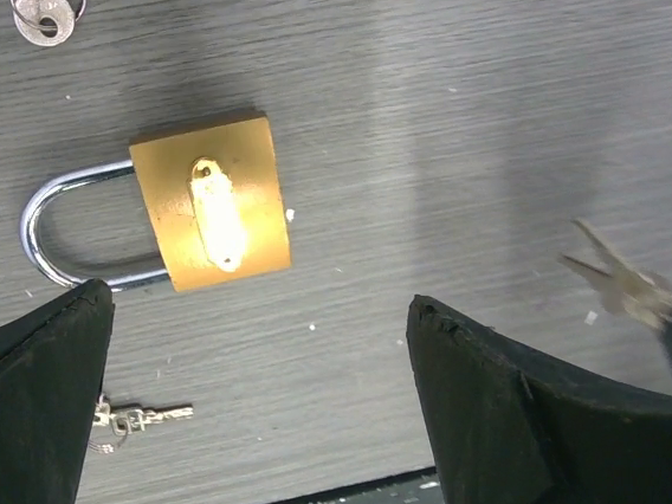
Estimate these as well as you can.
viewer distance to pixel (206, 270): 20 cm
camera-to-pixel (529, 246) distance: 26 cm
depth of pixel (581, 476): 7 cm
